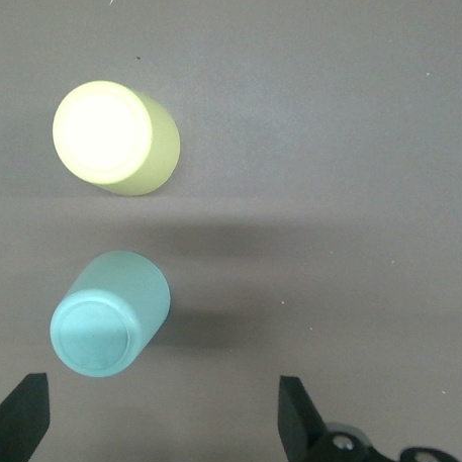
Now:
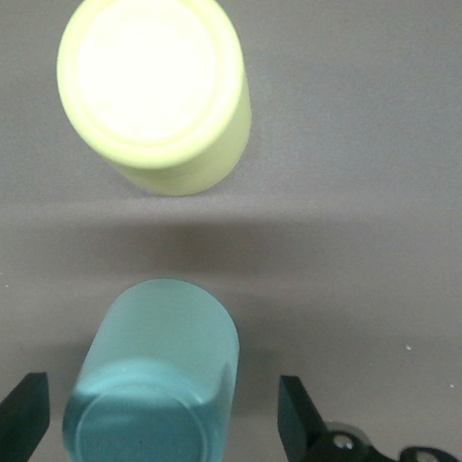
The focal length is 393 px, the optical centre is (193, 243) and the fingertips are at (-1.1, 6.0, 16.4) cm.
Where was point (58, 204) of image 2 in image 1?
[52, 198]
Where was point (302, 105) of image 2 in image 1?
[213, 139]
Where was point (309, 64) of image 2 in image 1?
[217, 112]
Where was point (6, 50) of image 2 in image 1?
[20, 95]
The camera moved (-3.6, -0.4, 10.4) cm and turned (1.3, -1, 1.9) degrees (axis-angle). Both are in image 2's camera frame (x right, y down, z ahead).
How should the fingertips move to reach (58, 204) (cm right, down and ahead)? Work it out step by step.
Match in image 1: (52, 198)
Lens distortion: small
Corrected for the turn = (52, 198) rotated by (-1.3, 1, -1.9) degrees = (59, 212)
Parallax in y = 212 − 204 = 8 px, too small to triangulate
Estimated depth ≈ 20.4 cm
Right of the camera = (x − centre x) × depth ÷ focal length = (58 − 193) × 20.4 ÷ 393 = -7.0 cm
Down from the camera = (y − centre y) × depth ÷ focal length = (204 − 243) × 20.4 ÷ 393 = -2.0 cm
Offset = (right, down, depth) − fingertips = (-7.0, -2.0, 20.4) − (-1.1, 6.0, 16.4) = (-5.9, -8.0, 4.0) cm
Between the fingers? no
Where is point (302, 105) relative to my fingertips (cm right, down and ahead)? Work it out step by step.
Match in image 1: (213, 139)
Lens distortion: small
Corrected for the turn = (213, 139) rotated by (-1.3, 1, -1.9) degrees = (216, 148)
Parallax in x = 216 − 302 = -86 px
Pixels from centre = 216 − 193 = 23 px
Depth = (focal length × move right − pixels from centre × move ahead) ÷ parallax = (393 × (-3.6) − 23 × 10.4) ÷ (-86) = (-1414.8 − 239.2) ÷ (-86) = -1654 ÷ (-86) = 19.2 cm
Right of the camera = (x − centre x) × depth ÷ focal length = (302 − 193) × 19.2 ÷ 393 = 5.3 cm
Down from the camera = (y − centre y) × depth ÷ focal length = (105 − 243) × 19.2 ÷ 393 = -6.7 cm
Offset = (right, down, depth) − fingertips = (5.3, -6.7, 19.2) − (-1.1, 6.0, 16.4) = (6.4, -12.7, 2.8) cm
Between the fingers? no
